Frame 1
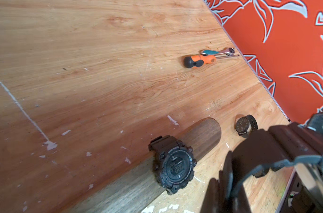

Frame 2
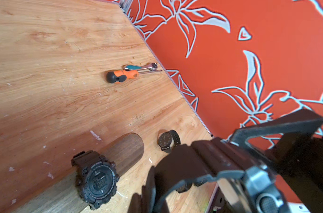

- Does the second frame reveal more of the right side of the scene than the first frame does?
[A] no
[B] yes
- B
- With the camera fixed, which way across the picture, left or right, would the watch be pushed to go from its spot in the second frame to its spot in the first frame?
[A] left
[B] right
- B
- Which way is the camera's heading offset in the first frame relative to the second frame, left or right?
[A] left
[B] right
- A
